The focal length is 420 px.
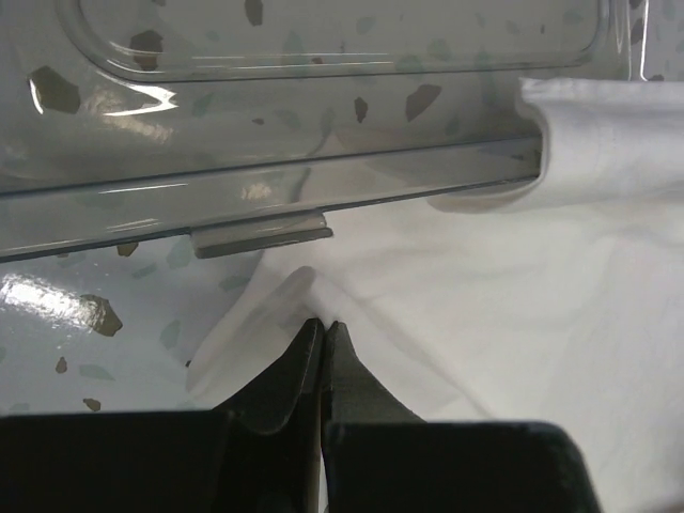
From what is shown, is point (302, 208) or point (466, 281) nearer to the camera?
point (302, 208)

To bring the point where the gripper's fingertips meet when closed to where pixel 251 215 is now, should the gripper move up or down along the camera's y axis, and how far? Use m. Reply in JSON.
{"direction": "up", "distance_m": 0.035}

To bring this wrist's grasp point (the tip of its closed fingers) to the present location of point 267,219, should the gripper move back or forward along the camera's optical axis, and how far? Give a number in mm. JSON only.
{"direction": "back", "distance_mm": 44}

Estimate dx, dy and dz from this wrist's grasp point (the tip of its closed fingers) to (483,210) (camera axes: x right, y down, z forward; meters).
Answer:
(0.058, -0.043, 0.005)

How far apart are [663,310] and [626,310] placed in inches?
1.73

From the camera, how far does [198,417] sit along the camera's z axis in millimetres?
34

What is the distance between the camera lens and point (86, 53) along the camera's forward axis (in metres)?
0.162

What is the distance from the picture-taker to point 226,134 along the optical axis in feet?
0.612

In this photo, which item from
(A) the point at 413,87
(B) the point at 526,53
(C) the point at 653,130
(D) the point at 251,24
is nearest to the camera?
(C) the point at 653,130

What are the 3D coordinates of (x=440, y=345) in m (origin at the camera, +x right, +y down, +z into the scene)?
(0.054, 0.051, 0.246)

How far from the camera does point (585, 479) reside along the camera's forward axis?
3.1 centimetres

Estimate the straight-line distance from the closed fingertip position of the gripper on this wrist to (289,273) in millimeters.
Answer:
62

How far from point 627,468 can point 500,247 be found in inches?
9.20

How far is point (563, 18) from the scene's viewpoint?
0.250m

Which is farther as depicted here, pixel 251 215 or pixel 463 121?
pixel 463 121

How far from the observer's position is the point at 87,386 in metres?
0.178

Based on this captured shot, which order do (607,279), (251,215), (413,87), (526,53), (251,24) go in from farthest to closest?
(607,279) > (526,53) > (413,87) > (251,24) > (251,215)

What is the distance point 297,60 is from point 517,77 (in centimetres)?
13.3

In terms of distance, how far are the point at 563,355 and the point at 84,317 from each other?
287 mm

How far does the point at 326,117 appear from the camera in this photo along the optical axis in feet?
0.665

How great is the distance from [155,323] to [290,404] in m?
0.132

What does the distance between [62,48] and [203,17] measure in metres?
0.056

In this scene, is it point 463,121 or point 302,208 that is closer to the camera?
point 302,208

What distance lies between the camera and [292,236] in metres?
0.101

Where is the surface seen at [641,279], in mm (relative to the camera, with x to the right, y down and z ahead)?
(220, 15, 309)

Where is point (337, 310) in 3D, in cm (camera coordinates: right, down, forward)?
(-0.6, 2.6, 21.7)

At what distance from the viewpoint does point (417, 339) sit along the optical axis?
0.782ft
